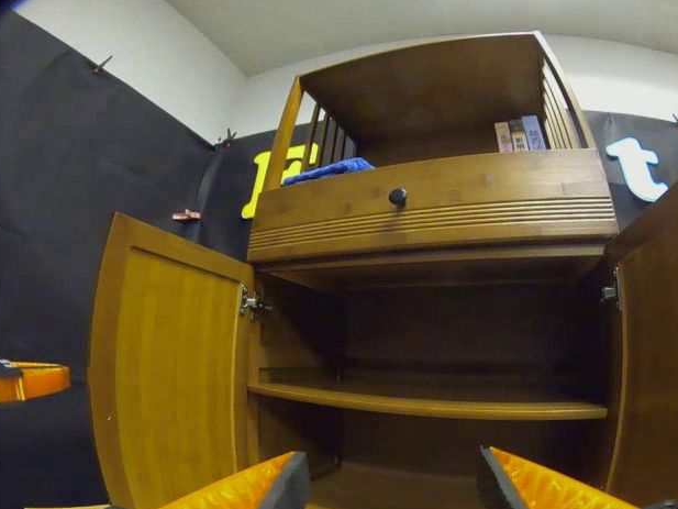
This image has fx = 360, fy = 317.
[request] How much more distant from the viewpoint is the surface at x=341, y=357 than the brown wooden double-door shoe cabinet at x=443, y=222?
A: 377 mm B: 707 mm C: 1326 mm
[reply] A
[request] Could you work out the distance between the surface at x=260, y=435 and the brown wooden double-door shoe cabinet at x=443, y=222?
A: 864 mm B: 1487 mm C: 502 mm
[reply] C
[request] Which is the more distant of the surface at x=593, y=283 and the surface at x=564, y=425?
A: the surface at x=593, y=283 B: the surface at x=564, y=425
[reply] B
